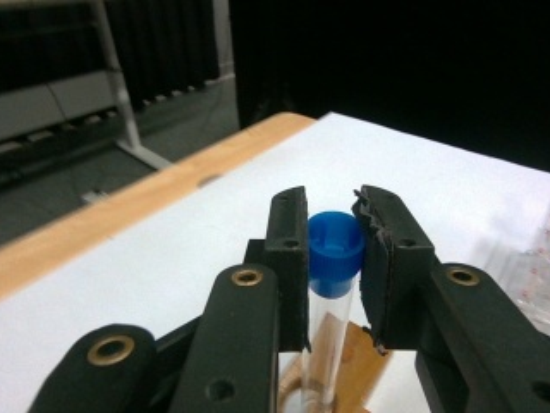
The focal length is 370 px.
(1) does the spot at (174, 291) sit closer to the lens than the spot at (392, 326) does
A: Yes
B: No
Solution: B: No
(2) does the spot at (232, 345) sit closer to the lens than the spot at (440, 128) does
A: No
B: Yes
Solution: B: Yes
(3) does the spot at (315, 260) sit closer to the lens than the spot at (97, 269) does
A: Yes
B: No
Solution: A: Yes
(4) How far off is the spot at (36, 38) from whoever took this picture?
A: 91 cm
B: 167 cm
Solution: B: 167 cm
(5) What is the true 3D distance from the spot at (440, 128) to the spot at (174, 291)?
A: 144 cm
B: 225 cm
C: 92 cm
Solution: C: 92 cm
